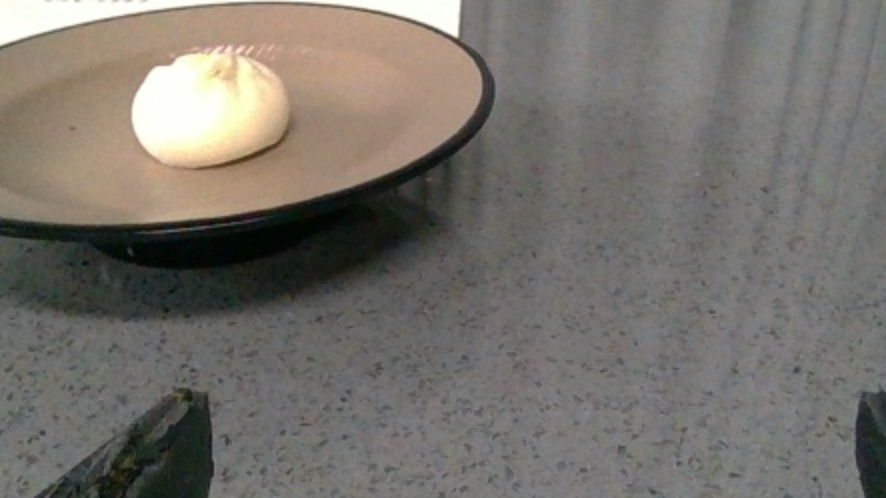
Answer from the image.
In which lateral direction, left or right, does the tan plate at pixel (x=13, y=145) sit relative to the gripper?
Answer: Left!
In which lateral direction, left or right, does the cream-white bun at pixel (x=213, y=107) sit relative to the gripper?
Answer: Left!
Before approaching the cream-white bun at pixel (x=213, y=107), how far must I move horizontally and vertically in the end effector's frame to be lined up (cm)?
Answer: It's 9.5 centimetres left and 3.5 centimetres down in the gripper's frame.
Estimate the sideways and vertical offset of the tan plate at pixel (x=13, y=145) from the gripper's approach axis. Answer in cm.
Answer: To center the tan plate at pixel (x=13, y=145) on the tool axis, the gripper moves 18.0 centimetres left and 5.5 centimetres down.
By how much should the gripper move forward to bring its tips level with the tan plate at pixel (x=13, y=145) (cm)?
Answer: 21.0 centimetres forward.
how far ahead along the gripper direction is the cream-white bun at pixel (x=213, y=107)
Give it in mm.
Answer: 198 millimetres more.
